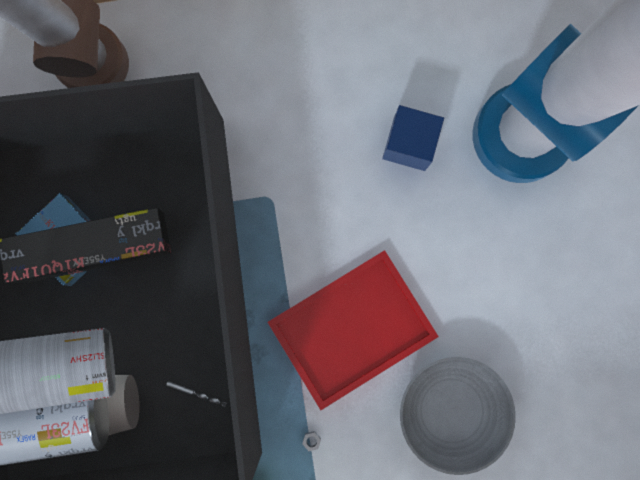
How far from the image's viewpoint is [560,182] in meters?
0.809

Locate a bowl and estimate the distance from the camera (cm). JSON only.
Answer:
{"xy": [457, 416], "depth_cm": 78.0}

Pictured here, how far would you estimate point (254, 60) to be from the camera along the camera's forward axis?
2.697 ft

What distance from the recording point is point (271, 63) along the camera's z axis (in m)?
0.822

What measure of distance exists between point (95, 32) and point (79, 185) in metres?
0.183

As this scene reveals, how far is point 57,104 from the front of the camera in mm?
668

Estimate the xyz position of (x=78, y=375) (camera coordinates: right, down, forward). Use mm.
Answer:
(-219, 123, 604)

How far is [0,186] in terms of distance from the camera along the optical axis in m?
0.802

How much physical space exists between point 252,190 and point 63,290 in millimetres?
253

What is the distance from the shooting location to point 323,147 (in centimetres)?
81.2

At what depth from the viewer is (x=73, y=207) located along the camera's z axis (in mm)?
773

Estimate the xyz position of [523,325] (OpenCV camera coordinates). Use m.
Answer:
(0.242, 0.102, 0.793)

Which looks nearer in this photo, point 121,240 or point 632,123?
point 121,240

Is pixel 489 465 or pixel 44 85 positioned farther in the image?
pixel 44 85

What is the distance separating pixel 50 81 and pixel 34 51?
112mm

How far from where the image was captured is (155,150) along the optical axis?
0.807 metres

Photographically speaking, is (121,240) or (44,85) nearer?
(121,240)

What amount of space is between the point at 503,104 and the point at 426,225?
16.8 cm

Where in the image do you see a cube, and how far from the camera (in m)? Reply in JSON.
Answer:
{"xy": [413, 138], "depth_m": 0.759}
